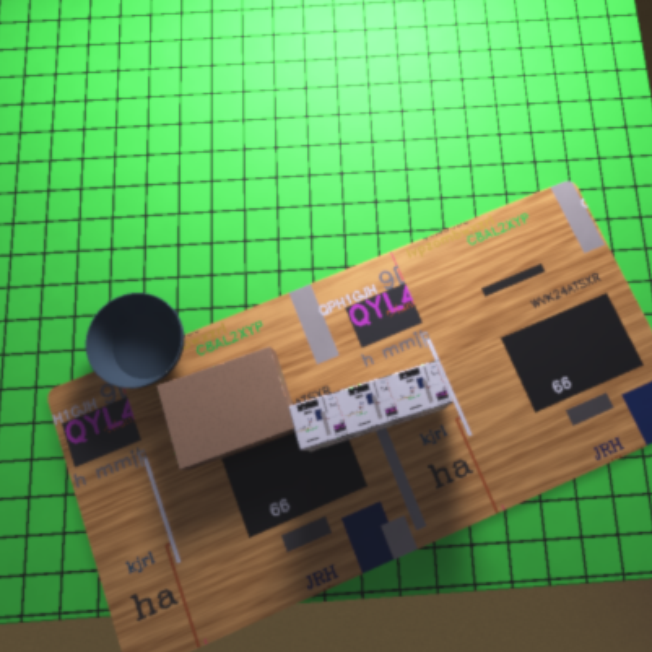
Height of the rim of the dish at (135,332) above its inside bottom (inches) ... 1.7
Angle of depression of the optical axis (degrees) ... 78
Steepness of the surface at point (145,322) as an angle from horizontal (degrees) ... 1
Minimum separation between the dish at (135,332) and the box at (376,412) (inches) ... 5.8
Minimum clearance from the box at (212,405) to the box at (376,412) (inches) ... 0.2
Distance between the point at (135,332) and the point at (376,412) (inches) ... 12.7
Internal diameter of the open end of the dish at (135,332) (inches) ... 4.2
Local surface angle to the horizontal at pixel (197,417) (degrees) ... 0
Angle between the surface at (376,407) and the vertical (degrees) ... 90
